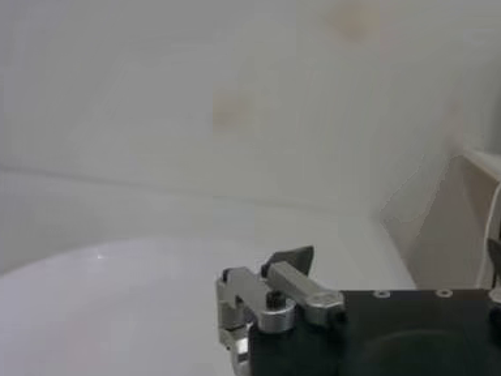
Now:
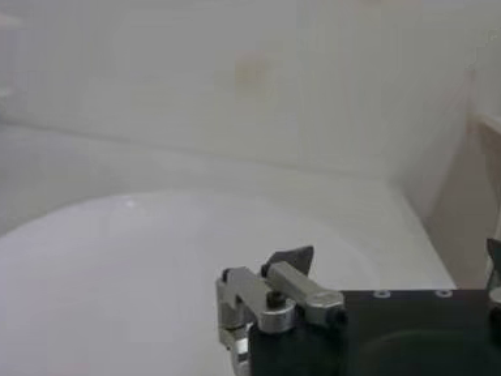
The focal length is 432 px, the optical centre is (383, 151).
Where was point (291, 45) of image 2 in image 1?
[272, 83]
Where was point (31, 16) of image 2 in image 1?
[7, 57]
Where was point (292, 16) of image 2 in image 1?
[273, 55]
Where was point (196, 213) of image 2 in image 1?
[170, 261]
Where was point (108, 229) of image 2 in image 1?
[76, 282]
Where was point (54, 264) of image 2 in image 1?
[12, 325]
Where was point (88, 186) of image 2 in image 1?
[58, 232]
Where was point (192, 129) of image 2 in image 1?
[171, 169]
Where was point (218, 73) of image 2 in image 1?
[198, 112]
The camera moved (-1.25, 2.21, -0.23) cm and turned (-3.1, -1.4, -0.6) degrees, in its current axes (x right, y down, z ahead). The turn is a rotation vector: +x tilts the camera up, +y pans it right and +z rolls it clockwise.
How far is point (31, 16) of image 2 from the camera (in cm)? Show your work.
In image 1: (7, 57)
Lens distortion: too large to triangulate
Depth ~ 61.0 cm
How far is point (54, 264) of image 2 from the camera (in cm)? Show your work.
In image 1: (12, 325)
Lens distortion: small
Corrected for the turn = (12, 325) rotated by (3.1, 1.4, 0.6) degrees = (35, 292)
Parallax in y = 292 - 264 = 28 px
Pixels from centre = 292 - 151 = 141 px
Depth = (focal length * move down - pixels from centre * move ahead) / parallax = (432 * 2.21 - 141 * (-0.23)) / 28 = (954.72 - (-32.43)) / 28 = 987.15 / 28 = 35.3 cm
